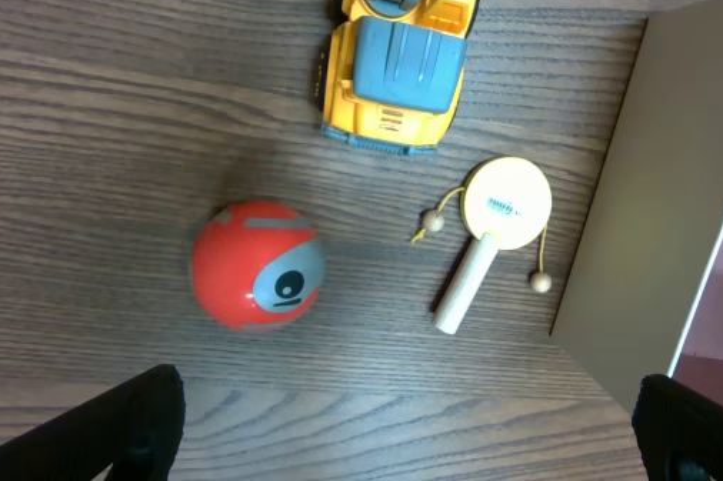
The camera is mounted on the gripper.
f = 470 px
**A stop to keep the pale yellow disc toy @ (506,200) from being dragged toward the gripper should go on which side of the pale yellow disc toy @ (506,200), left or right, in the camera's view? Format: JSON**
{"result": "left"}

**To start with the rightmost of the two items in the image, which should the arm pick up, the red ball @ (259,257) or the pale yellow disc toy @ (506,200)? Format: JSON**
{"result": "the pale yellow disc toy"}

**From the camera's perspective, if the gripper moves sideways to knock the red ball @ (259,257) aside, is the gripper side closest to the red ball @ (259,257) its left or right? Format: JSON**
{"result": "left"}

